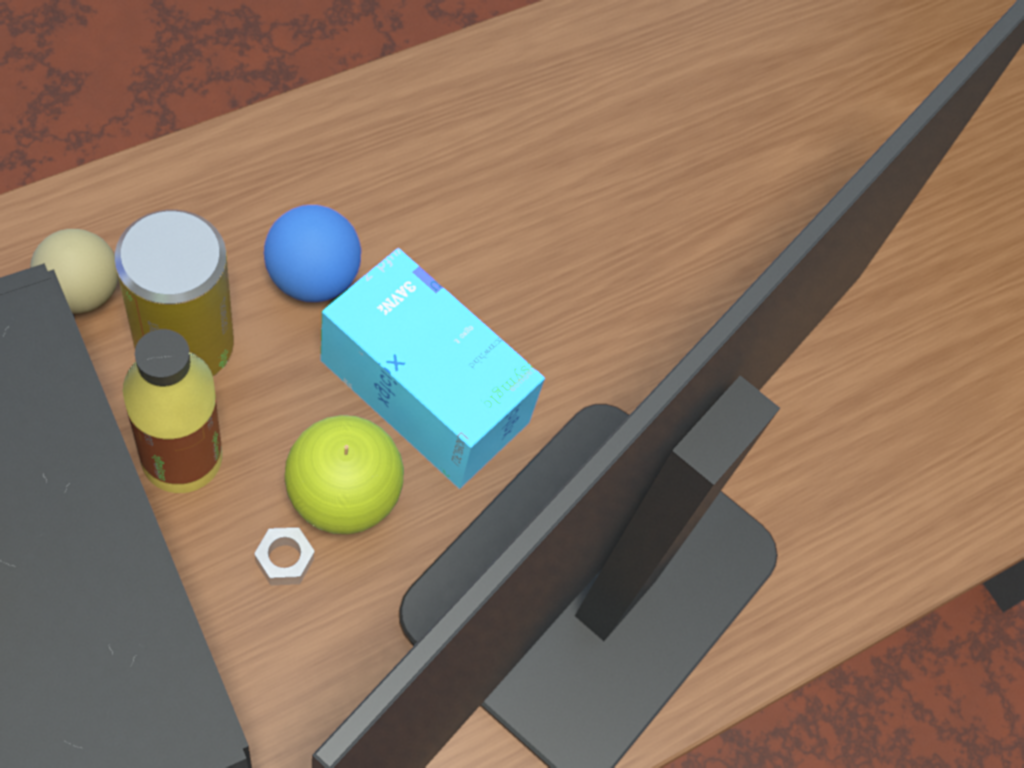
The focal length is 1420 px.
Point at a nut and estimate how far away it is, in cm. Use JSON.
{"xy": [284, 539], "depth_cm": 90.6}
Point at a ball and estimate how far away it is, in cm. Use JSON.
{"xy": [312, 253], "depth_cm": 94.2}
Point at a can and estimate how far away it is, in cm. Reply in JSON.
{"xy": [177, 282], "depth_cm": 85.1}
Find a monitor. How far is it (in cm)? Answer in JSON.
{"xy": [639, 508], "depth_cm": 73.8}
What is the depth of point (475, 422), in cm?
89.3
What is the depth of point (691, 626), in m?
0.919
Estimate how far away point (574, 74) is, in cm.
111.4
